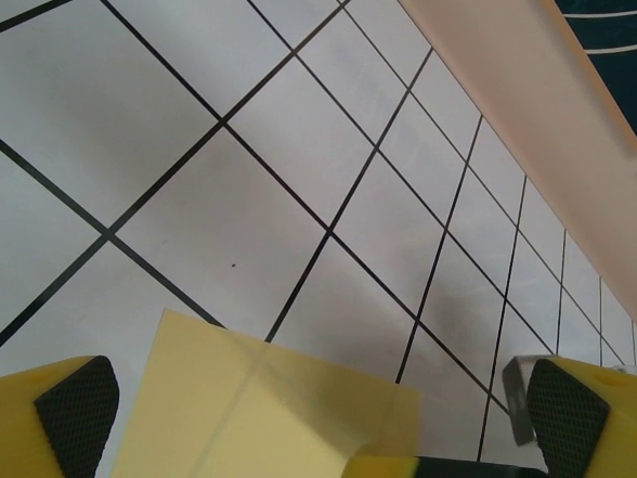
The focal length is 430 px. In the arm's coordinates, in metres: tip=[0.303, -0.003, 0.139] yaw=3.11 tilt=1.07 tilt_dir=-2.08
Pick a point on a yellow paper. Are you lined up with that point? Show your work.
Yellow paper: at (233, 404)
Spot straight below the gripper: (128, 393)
Error right in the image ~ 0.052 m
Error up in the image ~ -0.003 m
Image right, in the arm's axes = (cos(yaw), sin(yaw)) = (cos(3.11), sin(3.11)) = (-1.000, 0.032)
Image up, in the arm's axes = (-sin(yaw), cos(yaw)) = (-0.032, -1.000)
Move = error right * image right + error up * image up = 0.052 * (-1.000, 0.032) + (-0.003) * (-0.032, -1.000) = (-0.052, 0.005) m
New position = tip + move = (0.303, -0.003) + (-0.052, 0.005) = (0.251, 0.002) m
Distance to move = sqrt((-0.052)**2 + 0.005**2) = 0.052 m
Lined up (within 0.02 m)? 0.052 >= 0.02, so no
